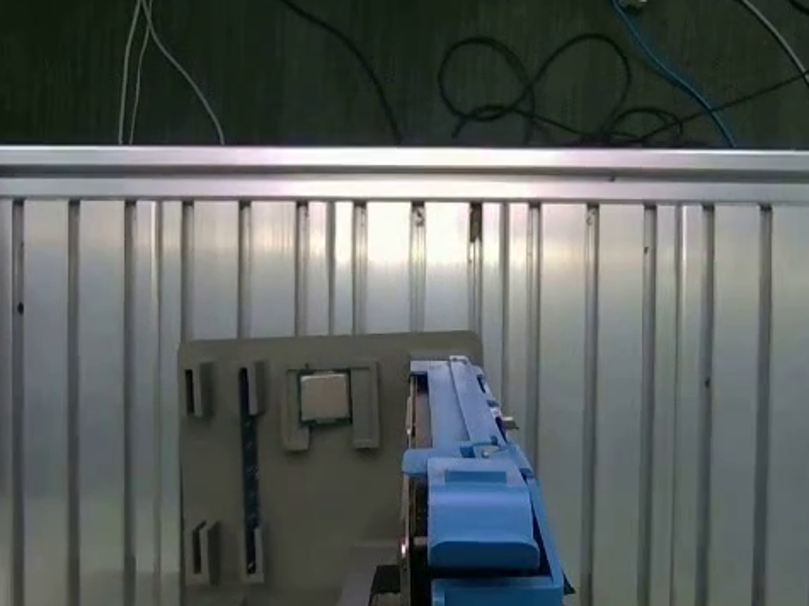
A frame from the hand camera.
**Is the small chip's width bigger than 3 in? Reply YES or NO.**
NO

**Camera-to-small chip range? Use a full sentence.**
The distance between the camera and the small chip comes out to 17.7 in.

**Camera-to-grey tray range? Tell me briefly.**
The depth of the grey tray is 18.1 in.

